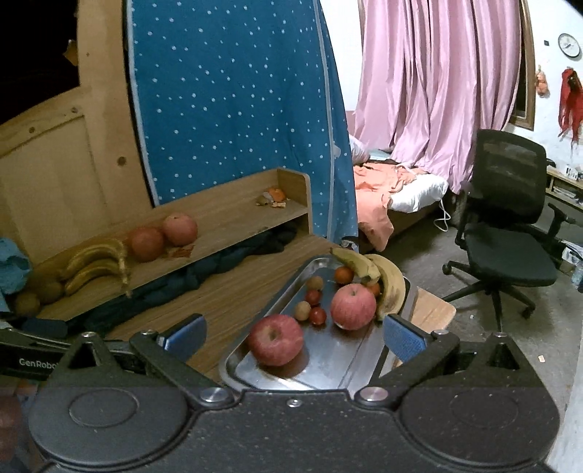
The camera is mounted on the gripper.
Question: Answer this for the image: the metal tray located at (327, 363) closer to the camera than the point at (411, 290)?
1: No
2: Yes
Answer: 2

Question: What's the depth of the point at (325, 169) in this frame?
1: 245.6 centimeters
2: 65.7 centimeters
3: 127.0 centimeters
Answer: 2

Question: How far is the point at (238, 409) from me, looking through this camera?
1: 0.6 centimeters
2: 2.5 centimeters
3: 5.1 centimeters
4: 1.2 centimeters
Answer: 3

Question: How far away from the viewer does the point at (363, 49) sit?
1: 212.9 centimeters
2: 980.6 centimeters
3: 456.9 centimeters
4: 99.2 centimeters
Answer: 1

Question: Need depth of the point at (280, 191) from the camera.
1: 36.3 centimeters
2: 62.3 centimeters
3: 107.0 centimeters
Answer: 2

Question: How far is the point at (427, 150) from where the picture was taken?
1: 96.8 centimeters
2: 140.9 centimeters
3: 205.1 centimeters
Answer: 3

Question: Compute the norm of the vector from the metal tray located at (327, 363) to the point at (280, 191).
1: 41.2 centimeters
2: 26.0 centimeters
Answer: 1

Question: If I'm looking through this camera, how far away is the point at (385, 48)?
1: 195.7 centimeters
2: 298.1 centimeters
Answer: 1

